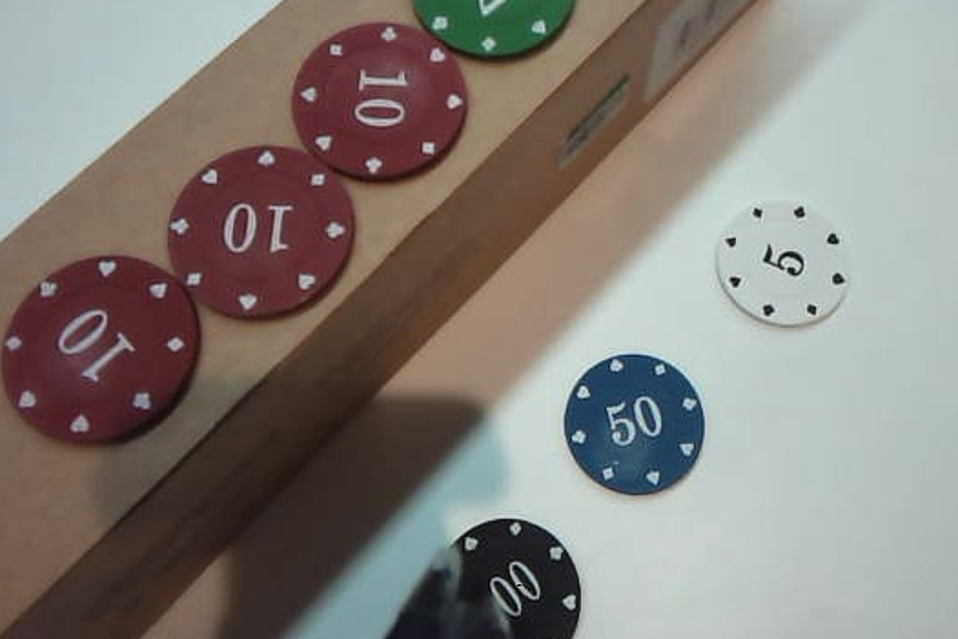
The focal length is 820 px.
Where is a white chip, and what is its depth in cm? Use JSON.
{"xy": [782, 259], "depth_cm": 24.4}
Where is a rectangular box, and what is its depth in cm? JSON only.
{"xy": [70, 545], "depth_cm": 15.7}
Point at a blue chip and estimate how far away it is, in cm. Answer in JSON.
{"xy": [632, 410], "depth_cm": 23.0}
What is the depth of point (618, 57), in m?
0.204
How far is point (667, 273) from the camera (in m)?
0.243
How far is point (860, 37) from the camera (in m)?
0.267
